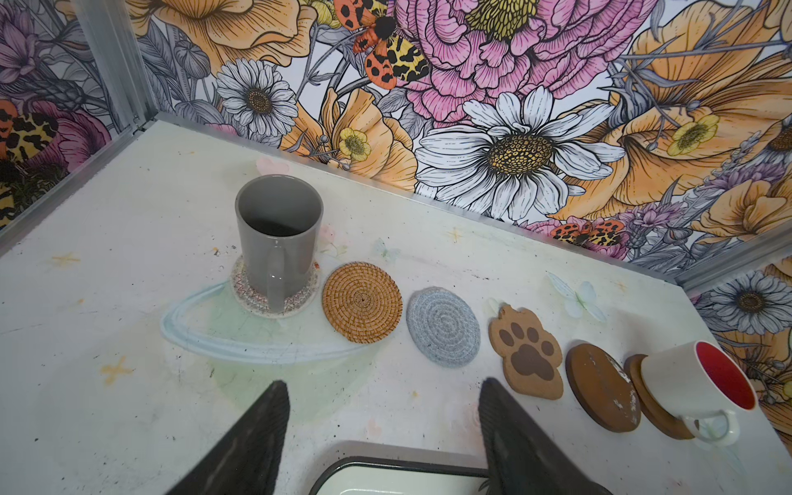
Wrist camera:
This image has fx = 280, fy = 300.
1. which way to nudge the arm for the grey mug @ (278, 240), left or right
Left.
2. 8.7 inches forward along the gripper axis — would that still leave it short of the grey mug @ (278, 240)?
Nope.
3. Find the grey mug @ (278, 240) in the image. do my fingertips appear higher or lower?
Lower.
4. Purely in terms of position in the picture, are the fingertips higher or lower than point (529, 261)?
Lower.
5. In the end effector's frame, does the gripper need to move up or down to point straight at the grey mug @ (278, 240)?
Down.
